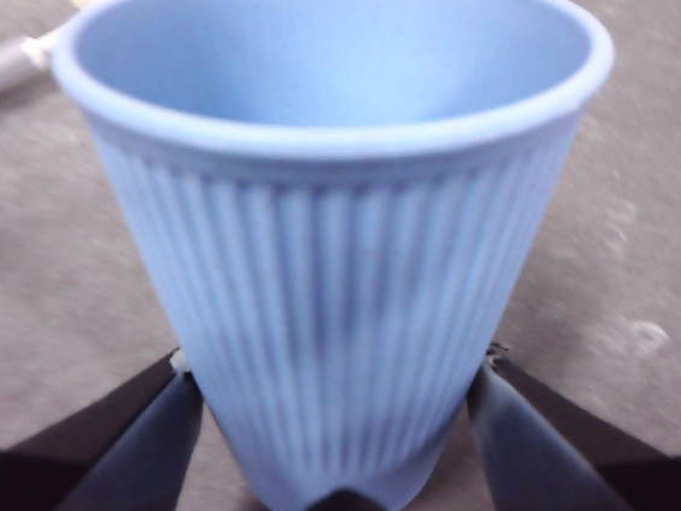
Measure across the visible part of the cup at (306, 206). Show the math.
Actual size ~ 6.2 cm
Endpoints: (79, 106), (508, 295)
Size in pixels = sqrt((508 - 79)**2 + (295 - 106)**2) = 469 px
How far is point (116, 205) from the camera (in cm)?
21.7
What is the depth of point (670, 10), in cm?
35.8
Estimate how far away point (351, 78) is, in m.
0.11
